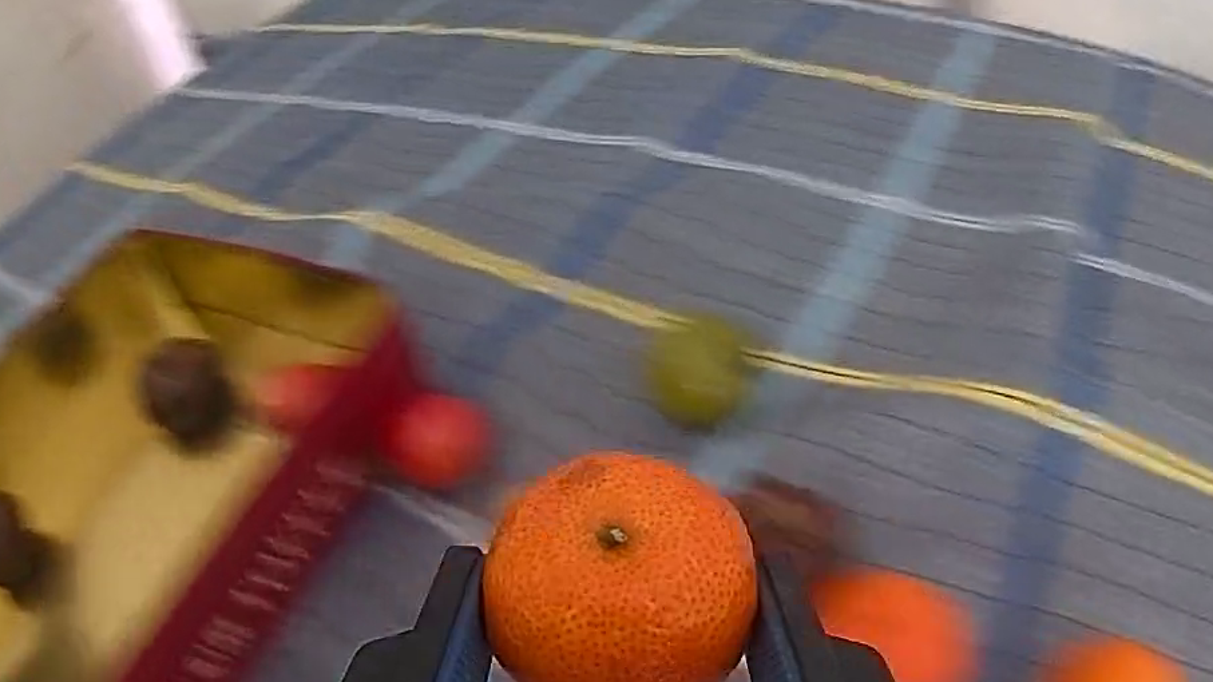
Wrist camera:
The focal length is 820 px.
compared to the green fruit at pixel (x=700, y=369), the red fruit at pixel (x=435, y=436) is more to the left in this shot.
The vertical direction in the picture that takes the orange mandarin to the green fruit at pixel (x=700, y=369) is up.
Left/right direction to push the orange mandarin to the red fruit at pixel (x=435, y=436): left.
